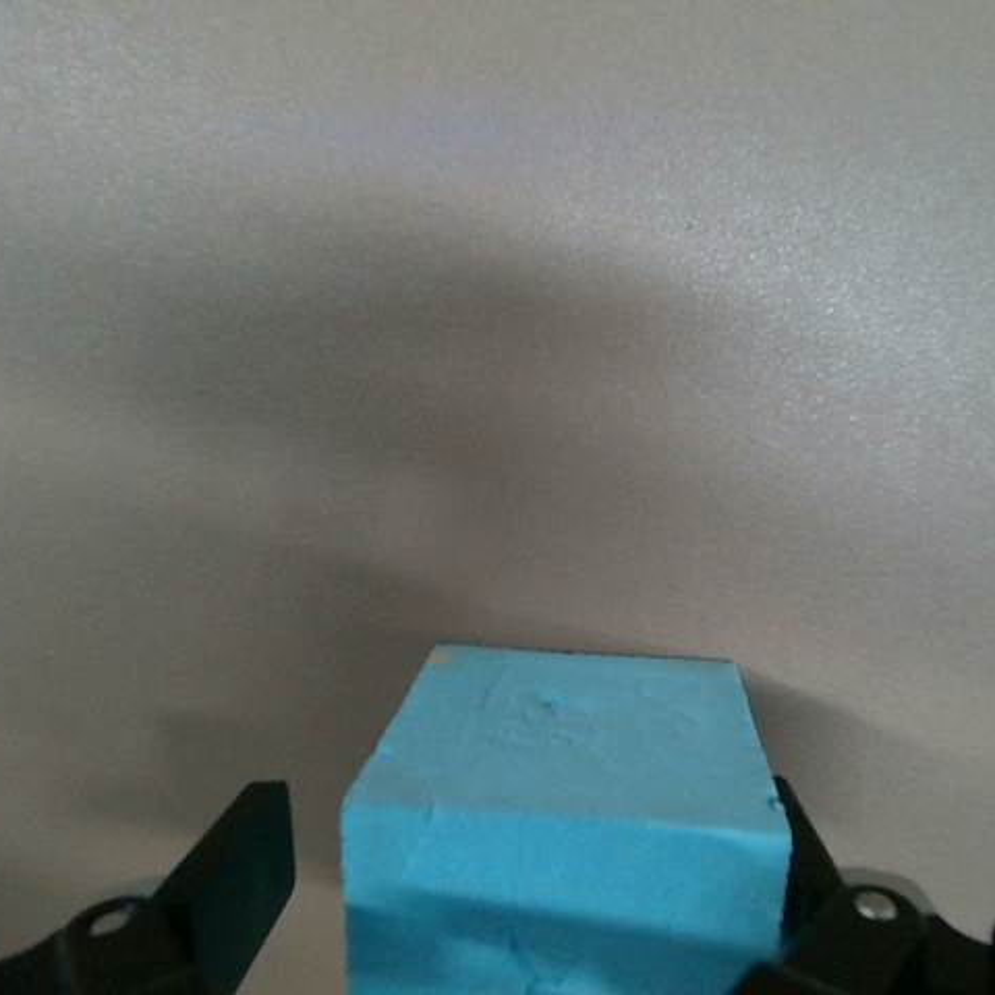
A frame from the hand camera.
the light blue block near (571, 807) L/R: right
